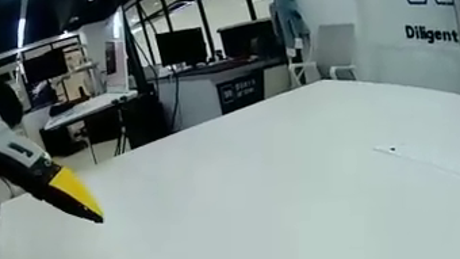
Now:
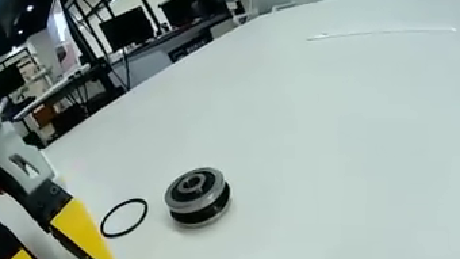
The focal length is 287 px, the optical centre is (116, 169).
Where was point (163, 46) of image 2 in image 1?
[212, 77]
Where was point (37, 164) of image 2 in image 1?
moved
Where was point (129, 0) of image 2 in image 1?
[190, 17]
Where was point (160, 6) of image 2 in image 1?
[219, 31]
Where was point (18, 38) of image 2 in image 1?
[72, 24]
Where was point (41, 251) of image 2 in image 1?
out of view
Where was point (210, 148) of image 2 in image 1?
out of view
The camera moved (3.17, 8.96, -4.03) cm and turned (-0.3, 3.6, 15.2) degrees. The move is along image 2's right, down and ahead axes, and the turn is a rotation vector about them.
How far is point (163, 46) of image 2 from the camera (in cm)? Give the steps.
Match in image 1: (212, 77)
Lens distortion: too large to triangulate
Depth ~ 204.8 cm
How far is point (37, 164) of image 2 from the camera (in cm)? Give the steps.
Match in image 1: it moved, so can't triangulate
Depth ~ 16.9 cm
